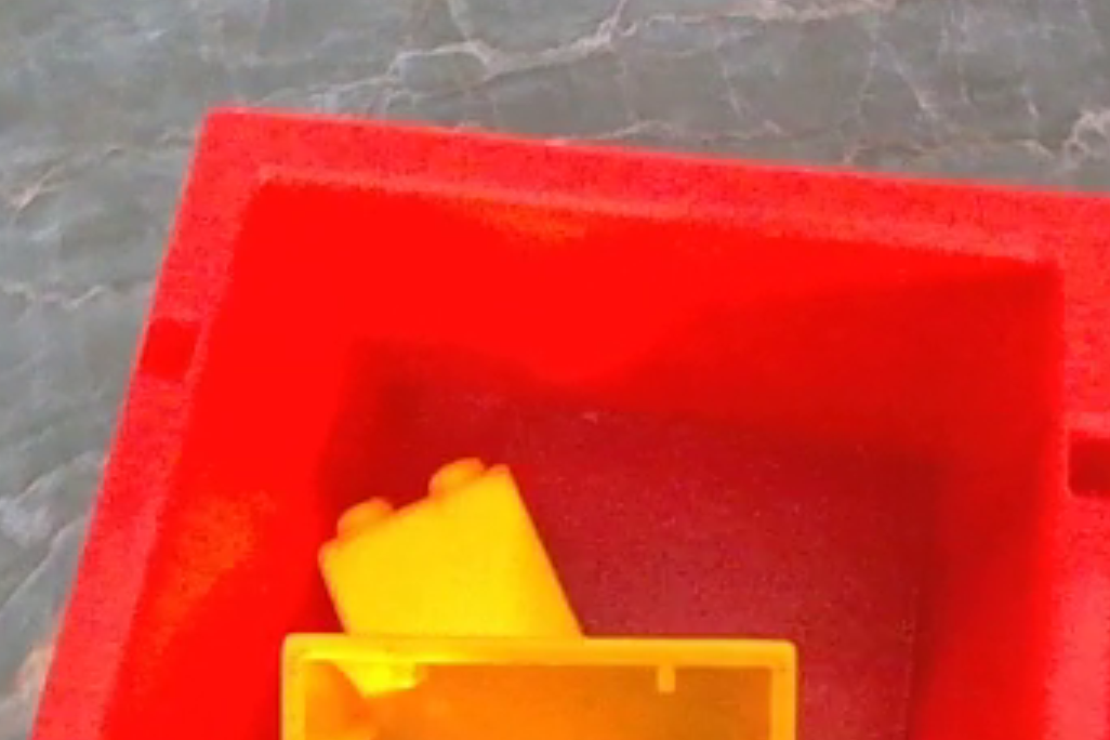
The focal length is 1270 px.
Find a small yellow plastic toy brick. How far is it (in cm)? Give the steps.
Position in the image: (456, 563)
Endpoints: (322, 548), (543, 548)
Size in pixels = 543 - 322 = 221 px
Actual size: about 3.3 cm
Depth = focal length * actual size / size in pixels = 1270 * 3.3 / 221 = 19.0 cm
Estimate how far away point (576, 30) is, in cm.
25.9
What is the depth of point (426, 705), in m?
0.088
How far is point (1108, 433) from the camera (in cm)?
14.3
